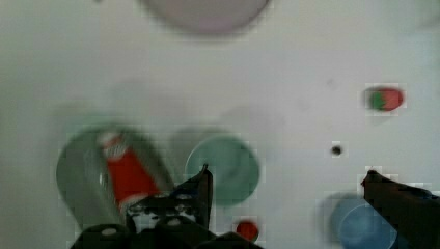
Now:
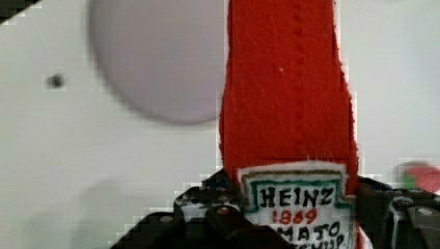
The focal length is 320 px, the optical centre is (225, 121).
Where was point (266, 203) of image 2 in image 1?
out of view
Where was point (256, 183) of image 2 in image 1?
moved
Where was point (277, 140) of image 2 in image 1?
out of view
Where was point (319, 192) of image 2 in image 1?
out of view
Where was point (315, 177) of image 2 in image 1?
out of view
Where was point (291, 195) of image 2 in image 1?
out of view
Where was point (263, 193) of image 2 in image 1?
out of view
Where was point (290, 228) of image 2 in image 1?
out of view
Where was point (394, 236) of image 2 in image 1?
on the gripper
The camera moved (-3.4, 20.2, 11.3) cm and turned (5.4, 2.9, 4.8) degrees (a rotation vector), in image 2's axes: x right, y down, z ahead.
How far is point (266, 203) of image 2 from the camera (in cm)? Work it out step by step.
Same point in image 1: out of view, so can't triangulate
Depth by eye: about 12.9 cm
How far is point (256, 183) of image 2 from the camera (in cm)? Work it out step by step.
Same point in image 1: it moved, so can't triangulate
Depth by eye: about 12.9 cm
